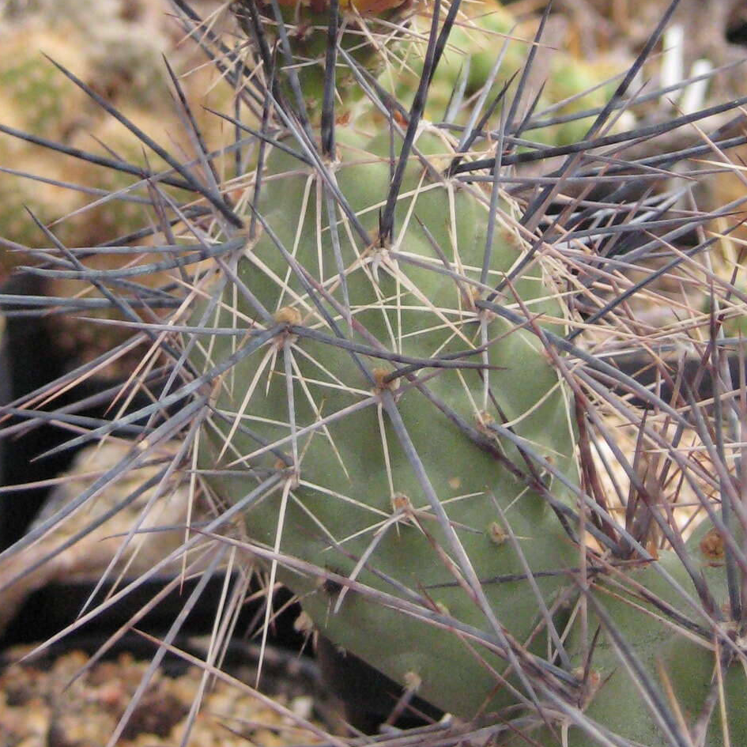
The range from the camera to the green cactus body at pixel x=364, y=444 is 14.2 cm.
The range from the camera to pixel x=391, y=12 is 15.1 cm.
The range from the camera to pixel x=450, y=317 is 14.2 cm.
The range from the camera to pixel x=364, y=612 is 14.2 cm.
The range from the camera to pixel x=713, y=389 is 14.4 cm.
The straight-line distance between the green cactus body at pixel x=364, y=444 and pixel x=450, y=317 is 1.1 cm.
